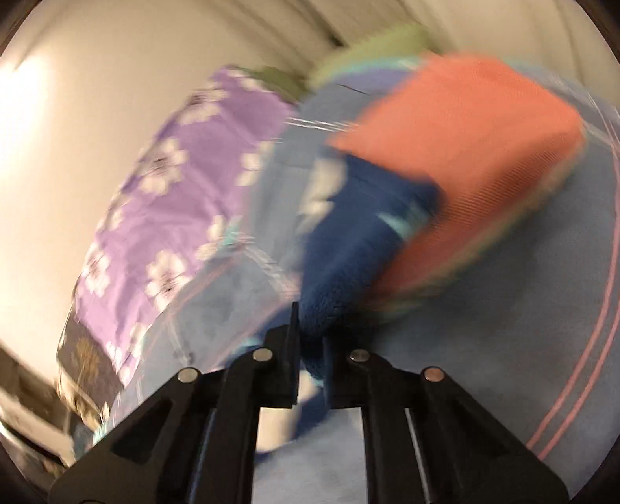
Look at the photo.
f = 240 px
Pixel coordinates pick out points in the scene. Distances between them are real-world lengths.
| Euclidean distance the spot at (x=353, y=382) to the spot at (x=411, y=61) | 56 centimeters |
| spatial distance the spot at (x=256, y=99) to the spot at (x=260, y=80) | 11 centimeters |
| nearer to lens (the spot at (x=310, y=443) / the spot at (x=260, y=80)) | The spot at (x=310, y=443) |
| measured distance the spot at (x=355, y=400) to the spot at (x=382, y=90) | 49 centimeters |
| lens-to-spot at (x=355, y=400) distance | 7 centimeters |
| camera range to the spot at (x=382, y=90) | 38 centimeters |
